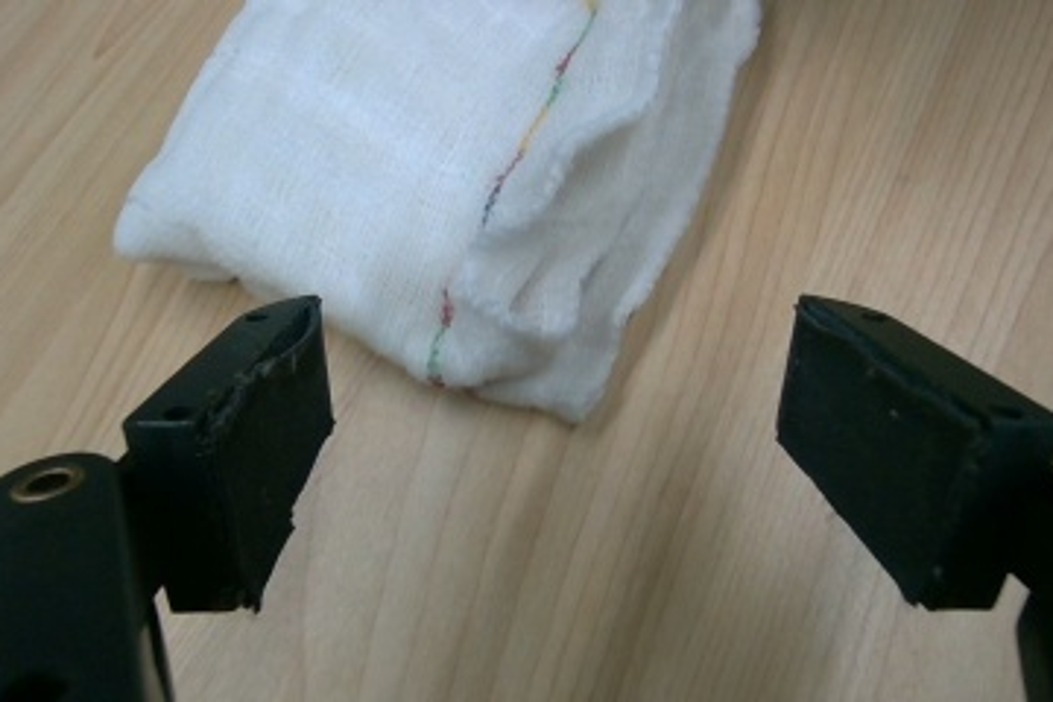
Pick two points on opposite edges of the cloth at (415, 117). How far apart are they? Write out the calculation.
Physical size ~ 12.8 cm
Edge pixels: (224, 37), (682, 229)
Apparent size = sqrt((682 - 224)**2 + (229 - 37)**2) = 497 px
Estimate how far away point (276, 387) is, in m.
0.083
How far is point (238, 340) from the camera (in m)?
0.085
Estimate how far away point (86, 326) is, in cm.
18.3
